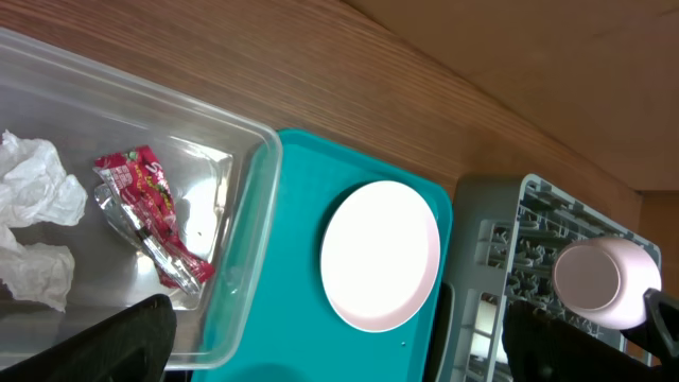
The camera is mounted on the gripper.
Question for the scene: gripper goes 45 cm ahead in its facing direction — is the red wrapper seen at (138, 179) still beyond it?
No.
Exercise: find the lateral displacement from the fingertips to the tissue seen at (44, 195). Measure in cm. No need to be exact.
23 left
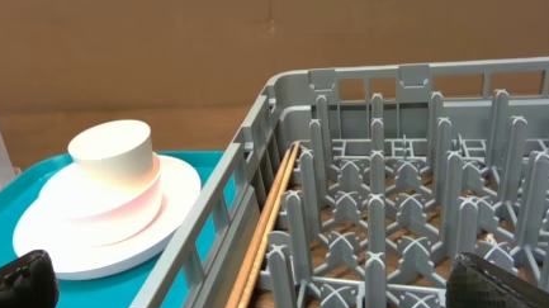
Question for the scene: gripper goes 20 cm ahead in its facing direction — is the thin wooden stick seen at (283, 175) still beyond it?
Yes.
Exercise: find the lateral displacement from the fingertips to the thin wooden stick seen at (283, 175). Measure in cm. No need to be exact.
3 right
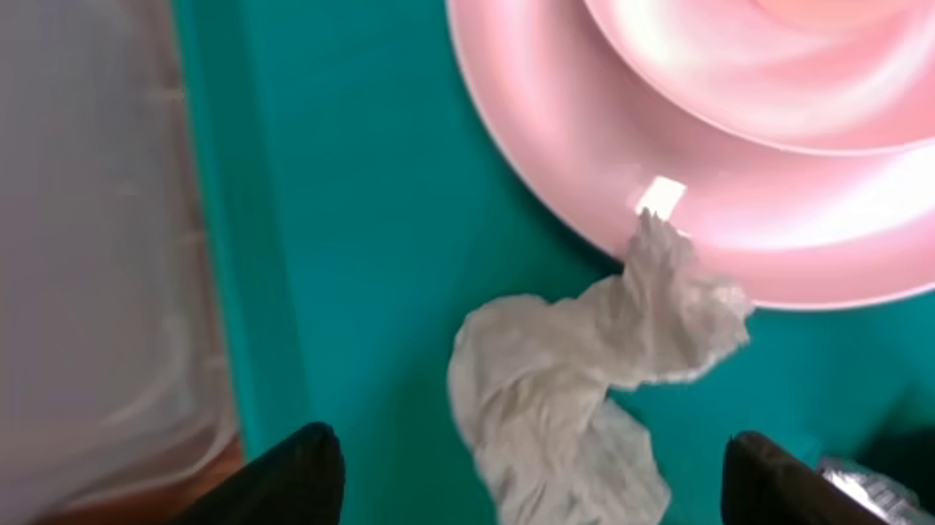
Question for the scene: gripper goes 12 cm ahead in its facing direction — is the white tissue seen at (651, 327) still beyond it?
No.
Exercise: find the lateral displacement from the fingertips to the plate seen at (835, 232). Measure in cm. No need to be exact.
8 right
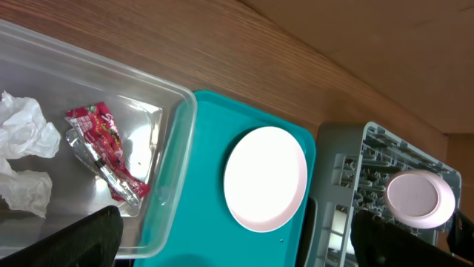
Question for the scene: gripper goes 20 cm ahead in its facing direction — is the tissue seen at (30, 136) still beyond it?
No.
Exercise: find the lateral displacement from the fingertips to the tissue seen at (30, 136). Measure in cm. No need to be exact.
23 left
